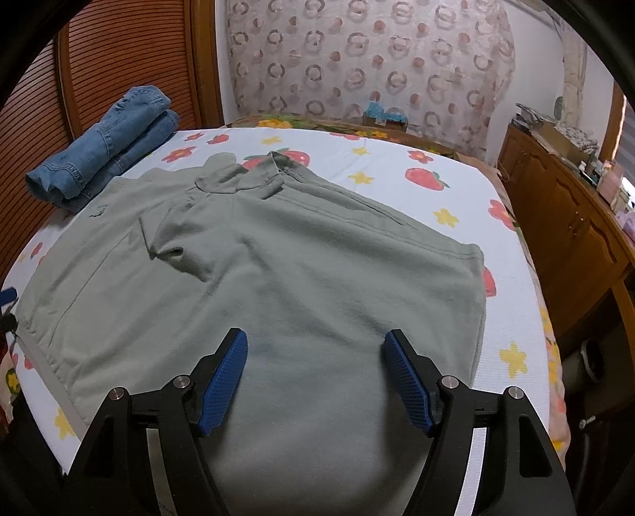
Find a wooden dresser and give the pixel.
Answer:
(564, 222)

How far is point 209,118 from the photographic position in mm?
1119

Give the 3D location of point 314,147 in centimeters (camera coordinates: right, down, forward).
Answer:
(0.1, -14.6, 26.4)

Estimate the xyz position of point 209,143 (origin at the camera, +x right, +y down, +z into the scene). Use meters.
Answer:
(-0.148, -0.185, 0.296)

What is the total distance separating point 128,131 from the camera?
273 millimetres

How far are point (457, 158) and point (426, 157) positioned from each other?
43.46 inches

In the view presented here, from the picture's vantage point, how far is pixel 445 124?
147.4cm

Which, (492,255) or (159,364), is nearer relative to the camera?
(159,364)

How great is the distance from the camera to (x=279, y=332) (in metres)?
0.126

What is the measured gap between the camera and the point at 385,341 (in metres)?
0.116

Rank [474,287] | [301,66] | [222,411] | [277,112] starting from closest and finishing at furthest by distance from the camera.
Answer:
[222,411] < [474,287] < [301,66] < [277,112]

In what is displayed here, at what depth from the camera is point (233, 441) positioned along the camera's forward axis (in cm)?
8.9

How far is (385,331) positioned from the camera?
0.124 meters

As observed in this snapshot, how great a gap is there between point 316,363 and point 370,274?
0.208 ft

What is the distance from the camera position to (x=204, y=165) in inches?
9.69

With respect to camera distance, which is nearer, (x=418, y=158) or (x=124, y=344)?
(x=124, y=344)

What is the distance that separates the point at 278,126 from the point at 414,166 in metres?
1.181

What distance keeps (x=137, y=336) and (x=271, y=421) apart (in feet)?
0.313
